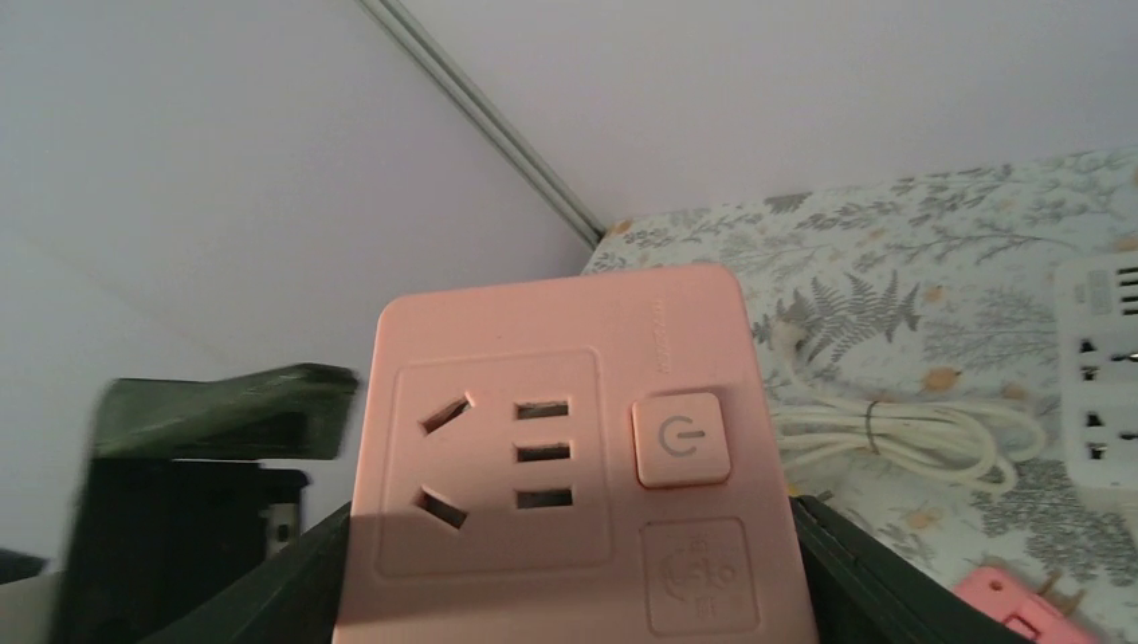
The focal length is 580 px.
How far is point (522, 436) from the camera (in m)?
0.082
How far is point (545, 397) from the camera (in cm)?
8.4
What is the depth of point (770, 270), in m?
0.595
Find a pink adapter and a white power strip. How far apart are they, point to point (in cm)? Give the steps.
Pink adapter: pixel (571, 506), depth ≈ 7.7 cm
White power strip: pixel (1097, 281), depth ≈ 35.7 cm
Offset in the image plane ≈ 33.3 cm
Depth offset = 35.7 − 7.7 = 28.0 cm
Total distance = √(offset in the image plane² + depth offset²) = √(33.3² + 28.0²) = 43.5 cm
